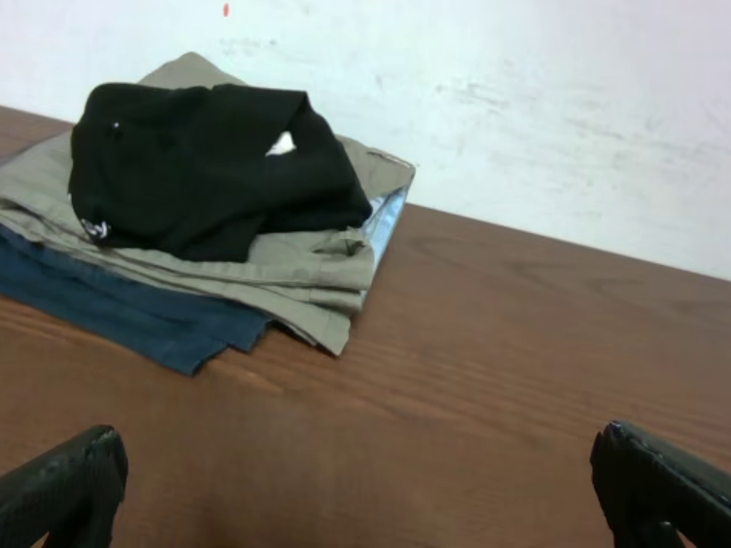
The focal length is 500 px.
depth of point (174, 422) 28.0 cm.
depth of point (515, 52) 51.5 cm.
depth of point (35, 443) 24.9 cm.
depth of point (11, 398) 26.7 cm.
depth of point (521, 510) 28.4 cm.
depth of point (466, 191) 59.8 cm.
